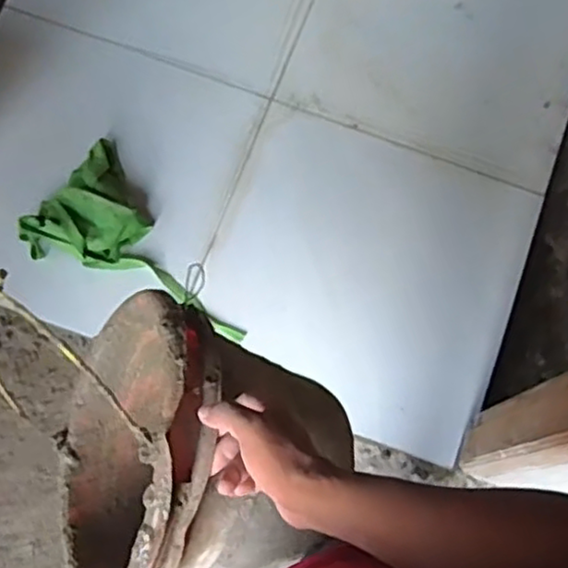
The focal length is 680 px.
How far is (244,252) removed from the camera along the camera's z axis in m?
1.434

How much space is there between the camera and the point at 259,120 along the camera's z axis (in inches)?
61.56

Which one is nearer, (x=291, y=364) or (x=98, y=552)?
(x=98, y=552)

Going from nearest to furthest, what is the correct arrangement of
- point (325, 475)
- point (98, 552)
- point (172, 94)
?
1. point (325, 475)
2. point (98, 552)
3. point (172, 94)

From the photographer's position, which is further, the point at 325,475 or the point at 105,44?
the point at 105,44

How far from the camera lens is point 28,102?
4.920ft

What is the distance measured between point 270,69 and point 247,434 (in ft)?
4.224

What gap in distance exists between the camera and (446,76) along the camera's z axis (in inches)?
65.63

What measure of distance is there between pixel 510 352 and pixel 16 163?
107.5cm

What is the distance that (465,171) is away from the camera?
4.729ft

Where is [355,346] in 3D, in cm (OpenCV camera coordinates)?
(15.0, 13.7, 140.4)

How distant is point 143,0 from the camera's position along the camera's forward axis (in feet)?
5.511

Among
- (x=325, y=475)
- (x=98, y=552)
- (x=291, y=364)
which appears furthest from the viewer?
(x=291, y=364)

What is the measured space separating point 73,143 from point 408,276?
749 mm

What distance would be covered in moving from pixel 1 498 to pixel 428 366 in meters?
0.883

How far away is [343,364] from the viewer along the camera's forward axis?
4.581 feet

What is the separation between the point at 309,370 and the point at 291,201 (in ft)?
1.161

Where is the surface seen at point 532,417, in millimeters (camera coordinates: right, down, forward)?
(358, 195, 950)

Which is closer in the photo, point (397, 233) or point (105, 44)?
point (397, 233)

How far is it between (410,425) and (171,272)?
1.885 ft

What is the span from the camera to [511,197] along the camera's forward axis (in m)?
1.455

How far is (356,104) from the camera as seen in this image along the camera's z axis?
1654 millimetres

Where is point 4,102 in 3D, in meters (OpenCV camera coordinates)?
(-0.570, -0.360, 1.485)
